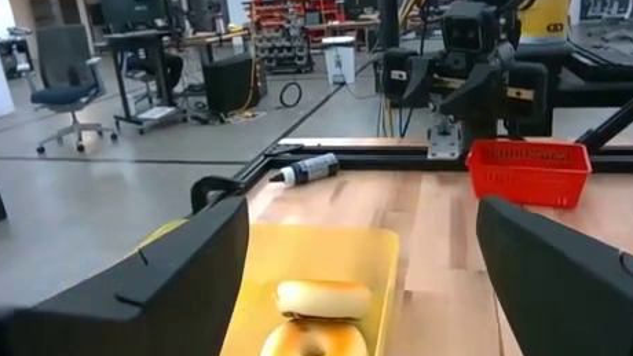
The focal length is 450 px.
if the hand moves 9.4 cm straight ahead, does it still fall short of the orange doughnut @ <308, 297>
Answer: yes
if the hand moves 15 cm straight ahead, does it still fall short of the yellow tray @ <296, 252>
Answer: yes
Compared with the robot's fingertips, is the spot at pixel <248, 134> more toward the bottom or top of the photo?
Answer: The spot at pixel <248, 134> is closer to the top edge than the robot's fingertips.
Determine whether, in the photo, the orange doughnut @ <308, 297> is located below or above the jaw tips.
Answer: The orange doughnut @ <308, 297> appears below the jaw tips in the photo.
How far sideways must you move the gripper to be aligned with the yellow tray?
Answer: Looks like 4.2 cm left.
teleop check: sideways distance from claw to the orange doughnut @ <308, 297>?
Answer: From here, 2.5 cm left.
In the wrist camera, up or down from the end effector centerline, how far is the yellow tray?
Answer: That's 22.2 cm down, gripper frame.
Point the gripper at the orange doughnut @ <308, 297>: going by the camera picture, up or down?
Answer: Down, in the camera frame.
